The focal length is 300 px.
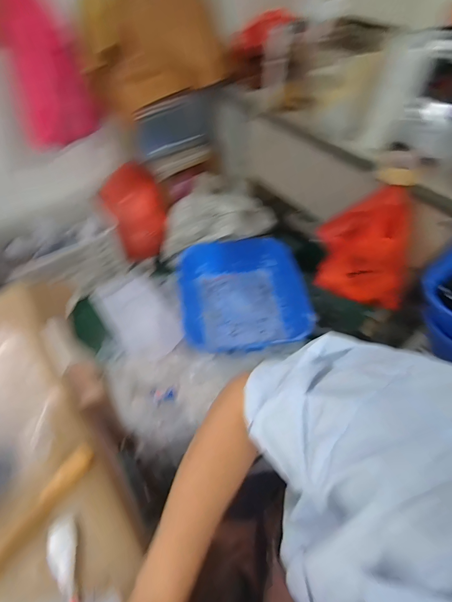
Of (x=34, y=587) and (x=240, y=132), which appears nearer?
(x=34, y=587)

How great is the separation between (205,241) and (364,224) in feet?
2.461

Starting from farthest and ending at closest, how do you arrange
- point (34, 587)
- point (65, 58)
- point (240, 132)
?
point (240, 132), point (65, 58), point (34, 587)

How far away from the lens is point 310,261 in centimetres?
156.8

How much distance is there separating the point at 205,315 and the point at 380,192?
814 millimetres

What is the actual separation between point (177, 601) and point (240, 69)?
51.07 inches

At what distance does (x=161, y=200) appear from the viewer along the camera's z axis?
4.667ft

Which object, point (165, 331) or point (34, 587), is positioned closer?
point (34, 587)

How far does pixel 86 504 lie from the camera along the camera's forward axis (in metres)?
0.376

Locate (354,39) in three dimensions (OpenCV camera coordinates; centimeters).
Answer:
(42.4, -86.4, 98.6)

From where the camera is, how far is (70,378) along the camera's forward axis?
1.626 feet

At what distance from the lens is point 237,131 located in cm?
118.5

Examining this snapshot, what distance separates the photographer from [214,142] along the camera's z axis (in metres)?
1.249

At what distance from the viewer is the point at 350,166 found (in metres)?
0.927

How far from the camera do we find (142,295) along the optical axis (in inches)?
51.30

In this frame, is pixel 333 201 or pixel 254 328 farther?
pixel 254 328

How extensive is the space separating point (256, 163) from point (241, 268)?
0.468 m

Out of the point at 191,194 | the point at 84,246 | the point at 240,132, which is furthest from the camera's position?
the point at 191,194

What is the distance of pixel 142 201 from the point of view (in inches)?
55.04

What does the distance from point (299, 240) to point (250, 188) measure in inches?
14.86

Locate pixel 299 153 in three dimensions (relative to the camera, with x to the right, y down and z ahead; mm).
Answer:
(265, -533, 1083)

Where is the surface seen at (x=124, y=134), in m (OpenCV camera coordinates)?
(-0.398, -0.656, 1.178)
